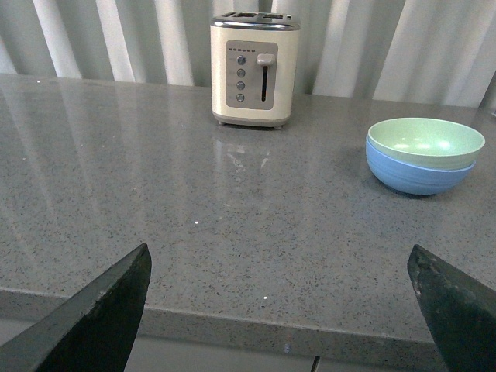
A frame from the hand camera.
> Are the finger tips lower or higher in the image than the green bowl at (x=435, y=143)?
Lower
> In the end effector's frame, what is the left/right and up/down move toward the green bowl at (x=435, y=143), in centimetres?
Right: 25.9 cm / down: 9.2 cm
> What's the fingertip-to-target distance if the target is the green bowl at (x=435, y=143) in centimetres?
43.4 cm
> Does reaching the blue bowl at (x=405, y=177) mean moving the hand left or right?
Right
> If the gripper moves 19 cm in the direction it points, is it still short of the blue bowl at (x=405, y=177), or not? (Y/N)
Y
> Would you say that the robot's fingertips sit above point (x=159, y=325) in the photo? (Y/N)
Y
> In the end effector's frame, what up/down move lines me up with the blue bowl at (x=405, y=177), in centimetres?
Down: 10.3 cm
